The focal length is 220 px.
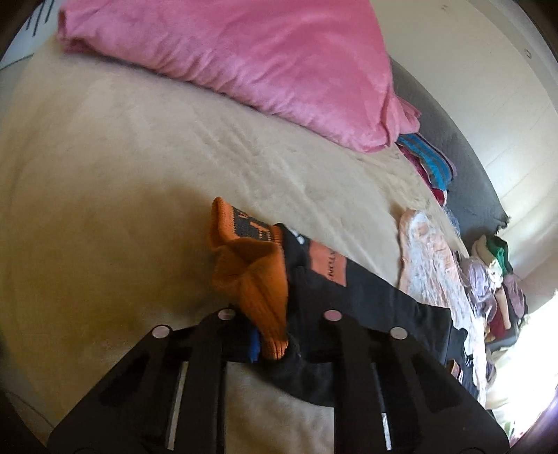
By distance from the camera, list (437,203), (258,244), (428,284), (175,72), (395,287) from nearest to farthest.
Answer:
(258,244), (175,72), (395,287), (428,284), (437,203)

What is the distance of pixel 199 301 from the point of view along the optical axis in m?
0.107

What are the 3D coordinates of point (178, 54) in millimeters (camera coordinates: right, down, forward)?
(-109, -182, 160)

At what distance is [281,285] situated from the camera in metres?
0.087

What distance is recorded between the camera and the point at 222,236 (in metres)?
0.111

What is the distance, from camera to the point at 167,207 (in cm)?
12.6

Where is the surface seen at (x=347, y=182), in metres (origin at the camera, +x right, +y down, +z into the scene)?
(0.108, -0.064, 0.322)

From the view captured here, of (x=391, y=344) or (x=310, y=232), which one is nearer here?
(x=391, y=344)

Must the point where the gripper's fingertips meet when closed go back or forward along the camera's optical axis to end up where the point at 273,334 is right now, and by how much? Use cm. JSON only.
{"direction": "back", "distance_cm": 5.4}

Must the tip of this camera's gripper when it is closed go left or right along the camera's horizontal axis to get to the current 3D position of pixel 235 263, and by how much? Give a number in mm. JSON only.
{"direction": "left", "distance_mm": 21}

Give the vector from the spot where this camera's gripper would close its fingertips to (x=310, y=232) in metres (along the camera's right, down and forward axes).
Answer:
(0.030, -0.026, 0.068)

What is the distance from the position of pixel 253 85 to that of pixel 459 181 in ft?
6.824

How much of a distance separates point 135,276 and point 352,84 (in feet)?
1.260

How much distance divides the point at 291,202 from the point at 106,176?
163 millimetres

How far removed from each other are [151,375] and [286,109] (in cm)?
31.1

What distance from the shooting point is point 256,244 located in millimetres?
102

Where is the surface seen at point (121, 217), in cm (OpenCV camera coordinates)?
(-9.3, -0.3, 10.2)

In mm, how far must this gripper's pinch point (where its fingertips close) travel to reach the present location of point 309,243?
52

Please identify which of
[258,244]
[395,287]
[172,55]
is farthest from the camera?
[395,287]

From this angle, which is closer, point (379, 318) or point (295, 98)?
point (379, 318)

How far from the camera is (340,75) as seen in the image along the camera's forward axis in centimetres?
26.5

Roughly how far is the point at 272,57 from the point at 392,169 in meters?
0.621

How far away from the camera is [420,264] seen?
1.076ft

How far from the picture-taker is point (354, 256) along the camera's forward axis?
21.8cm

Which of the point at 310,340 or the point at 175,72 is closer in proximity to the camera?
the point at 310,340

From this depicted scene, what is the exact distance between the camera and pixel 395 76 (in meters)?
1.440

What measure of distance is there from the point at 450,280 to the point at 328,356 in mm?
625
